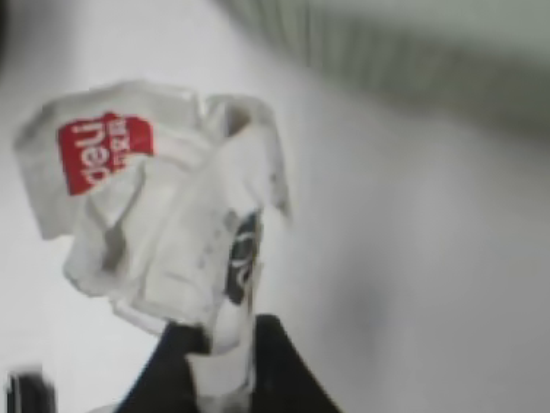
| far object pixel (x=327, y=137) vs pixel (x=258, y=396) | pixel (x=327, y=137) |
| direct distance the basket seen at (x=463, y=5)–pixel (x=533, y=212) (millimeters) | 66 |
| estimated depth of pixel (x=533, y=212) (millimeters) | 226 |
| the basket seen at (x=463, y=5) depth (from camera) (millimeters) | 219 |
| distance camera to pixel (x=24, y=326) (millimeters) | 226 |
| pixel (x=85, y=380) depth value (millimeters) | 226 |
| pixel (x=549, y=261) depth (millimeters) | 226 |
